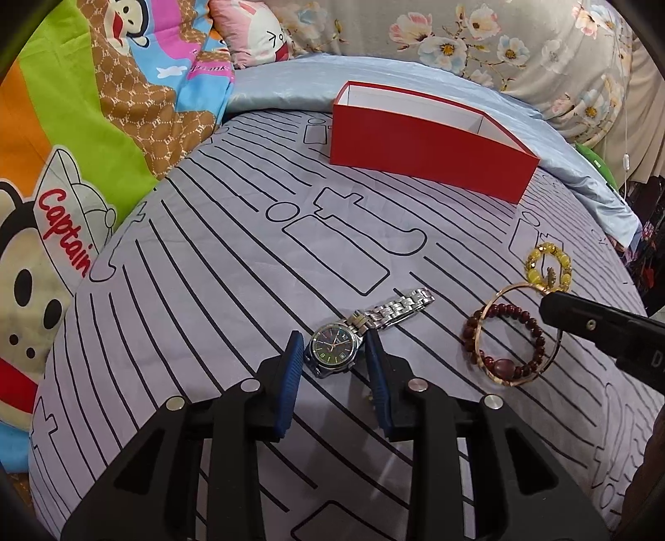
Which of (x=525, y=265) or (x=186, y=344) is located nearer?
(x=186, y=344)

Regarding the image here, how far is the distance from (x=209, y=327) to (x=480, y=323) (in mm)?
159

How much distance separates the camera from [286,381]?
84 millimetres

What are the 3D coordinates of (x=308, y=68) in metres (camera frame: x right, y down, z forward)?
(-0.070, -0.582, 0.570)

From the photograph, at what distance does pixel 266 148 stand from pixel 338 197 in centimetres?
12.6

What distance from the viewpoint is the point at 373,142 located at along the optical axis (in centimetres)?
22.2

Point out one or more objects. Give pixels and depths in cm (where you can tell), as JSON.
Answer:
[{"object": "cartoon monkey blanket", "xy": [83, 124]}, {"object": "silver watch", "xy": [339, 343], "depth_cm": 12.0}, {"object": "bed sheet", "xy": [233, 266], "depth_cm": 15.5}, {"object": "red beads", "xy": [504, 310], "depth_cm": 14.4}]

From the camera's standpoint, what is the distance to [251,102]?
346mm

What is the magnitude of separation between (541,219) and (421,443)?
0.305 meters

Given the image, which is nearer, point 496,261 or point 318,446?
point 318,446

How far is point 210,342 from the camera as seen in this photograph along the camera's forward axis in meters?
0.123

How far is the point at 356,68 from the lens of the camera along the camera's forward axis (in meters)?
0.635

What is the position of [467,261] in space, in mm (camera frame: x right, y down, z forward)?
(101, -6, 173)

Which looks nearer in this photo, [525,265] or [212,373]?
[212,373]

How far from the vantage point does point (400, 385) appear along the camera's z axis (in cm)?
7.9

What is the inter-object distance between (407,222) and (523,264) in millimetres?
112

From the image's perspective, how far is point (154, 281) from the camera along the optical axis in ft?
0.466

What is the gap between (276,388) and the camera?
79 millimetres
